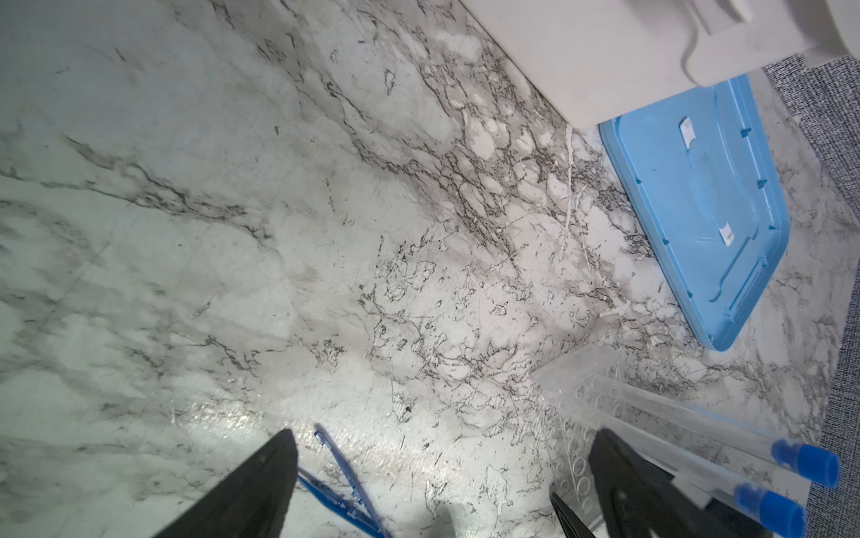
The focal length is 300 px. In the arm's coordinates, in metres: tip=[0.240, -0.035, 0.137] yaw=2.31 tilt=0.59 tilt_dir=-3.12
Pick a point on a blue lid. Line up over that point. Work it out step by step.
Blue lid: at (688, 148)
Spot straight below the gripper: (363, 347)
Gap right in the picture ≈ 0.371 m
Gap up in the picture ≈ 0.181 m
Picture right, in the arm's axes = (cos(yaw), sin(yaw)) = (cos(2.31), sin(2.31)) = (-0.674, 0.739)
Picture up, in the arm's axes = (-sin(yaw), cos(yaw)) = (-0.739, -0.674)
Move = gap right · picture right + gap up · picture up = 0.371 · (-0.674, 0.739) + 0.181 · (-0.739, -0.674) = (-0.384, 0.152) m
New position = tip + move = (0.240, -0.035) + (-0.384, 0.152) = (-0.144, 0.117) m
Length of the move = √((-0.384)² + 0.152²) = 0.413 m
Lined up before moving (within 0.02 m)? 0.413 ≥ 0.02, so no
